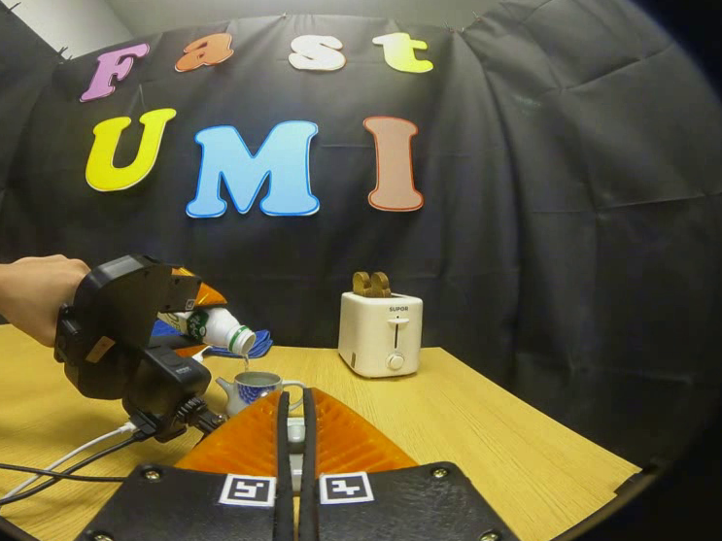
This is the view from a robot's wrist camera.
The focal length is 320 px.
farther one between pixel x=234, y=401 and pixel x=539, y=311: pixel x=539, y=311
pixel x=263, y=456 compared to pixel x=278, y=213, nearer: pixel x=263, y=456
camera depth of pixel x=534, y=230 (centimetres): 70.6
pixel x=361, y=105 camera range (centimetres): 80.5
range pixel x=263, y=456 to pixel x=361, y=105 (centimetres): 95.6
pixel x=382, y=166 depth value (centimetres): 80.3
